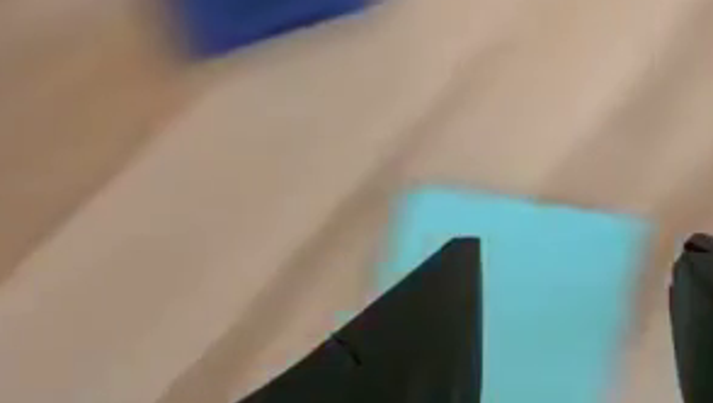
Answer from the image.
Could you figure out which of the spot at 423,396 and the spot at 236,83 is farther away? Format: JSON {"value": "spot at 236,83"}
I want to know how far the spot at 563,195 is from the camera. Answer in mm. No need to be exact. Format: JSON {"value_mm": 238}
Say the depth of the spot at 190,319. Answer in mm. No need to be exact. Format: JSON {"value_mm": 205}
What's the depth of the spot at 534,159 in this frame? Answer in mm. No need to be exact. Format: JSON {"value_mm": 230}
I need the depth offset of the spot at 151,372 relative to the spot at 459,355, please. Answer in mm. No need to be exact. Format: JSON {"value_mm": 124}
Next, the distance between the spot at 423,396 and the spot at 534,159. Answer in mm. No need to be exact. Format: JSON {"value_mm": 173}
